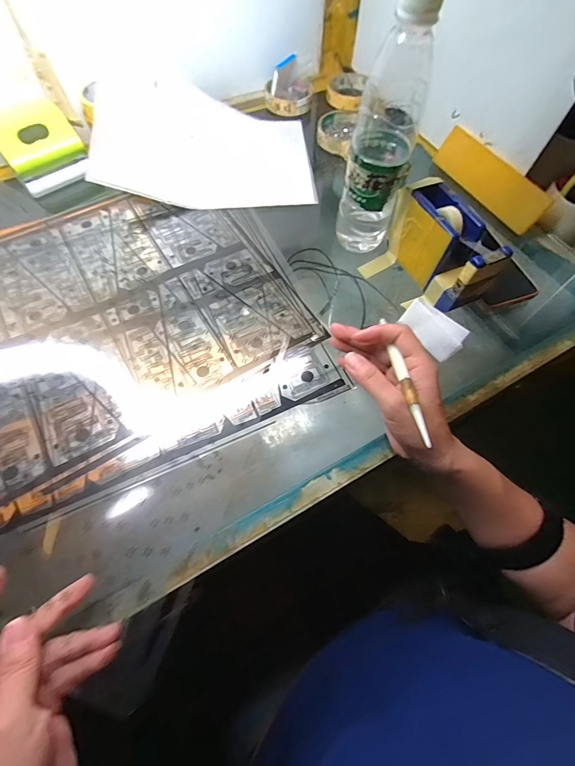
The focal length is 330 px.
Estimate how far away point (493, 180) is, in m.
0.461
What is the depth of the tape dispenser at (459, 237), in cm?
37.2
